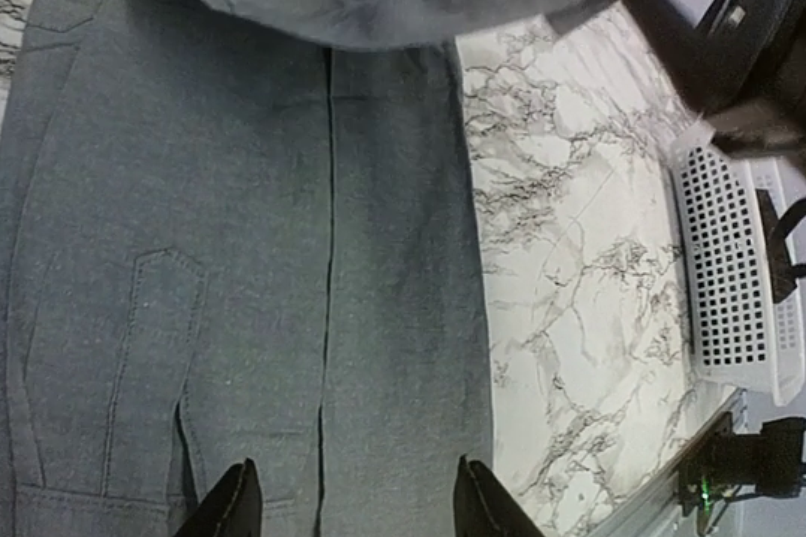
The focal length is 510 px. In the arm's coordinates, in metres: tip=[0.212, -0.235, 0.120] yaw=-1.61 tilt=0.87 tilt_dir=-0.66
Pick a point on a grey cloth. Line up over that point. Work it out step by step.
Grey cloth: pixel (235, 275)
Spot straight below the gripper: (199, 420)
Gap right in the image ≈ 0.014 m
Gap up in the image ≈ 0.059 m
Image right, in the arm's axes = (cos(yaw), sin(yaw)) = (cos(-1.61), sin(-1.61)) = (-0.039, -0.999)
Image up, in the arm's axes = (-sin(yaw), cos(yaw)) = (0.999, -0.039)
Move = gap right × image right + gap up × image up = 0.014 × (-0.039, -0.999) + 0.059 × (0.999, -0.039) = (0.058, -0.016) m
Goal = tip + move = (0.212, -0.235) + (0.058, -0.016) = (0.270, -0.251) m
Length of the move = √(0.058² + (-0.016)²) = 0.060 m
Lined up before moving (within 0.02 m)? 0.060 ≥ 0.02, so no
